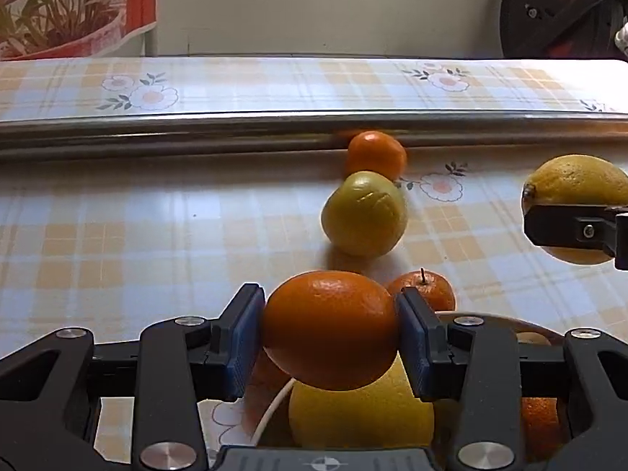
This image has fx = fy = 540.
<question>Would the yellow-green fruit seen at [363, 217] make it through a 2 cm-wide passage?</question>
<answer>no</answer>
<question>Between the long metal pole seen at [190, 133] and the small smooth orange seen at [330, 328], which is nearer the lens?</question>
<answer>small smooth orange</answer>
<question>Please give distance of the small smooth orange seen at [330, 328] from the long metal pole seen at [190, 133]. Measure in cm. Just the number.</question>
<answer>23.8</answer>
